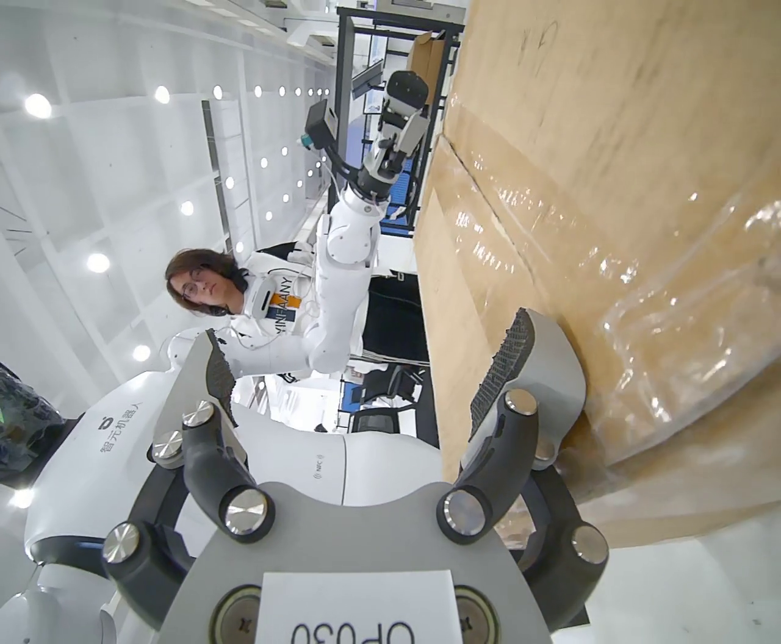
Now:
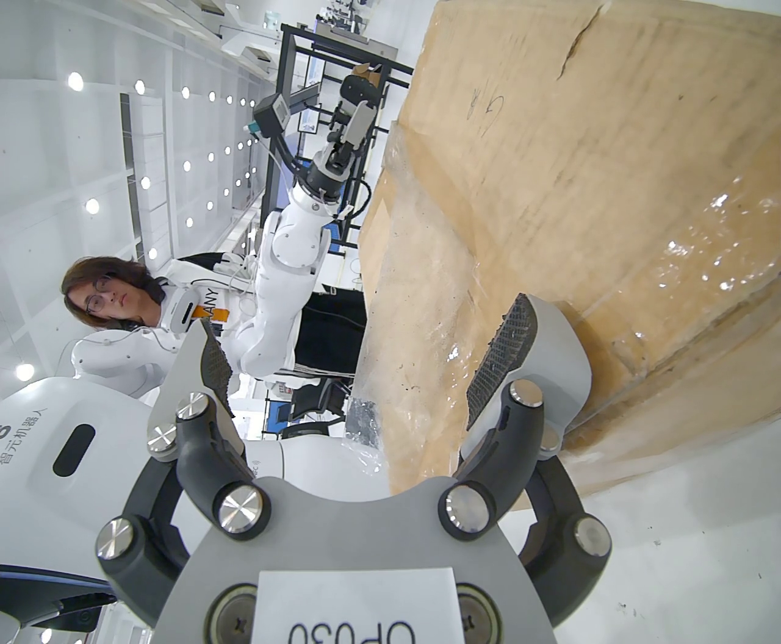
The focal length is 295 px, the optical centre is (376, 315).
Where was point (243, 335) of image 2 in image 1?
[310, 333]
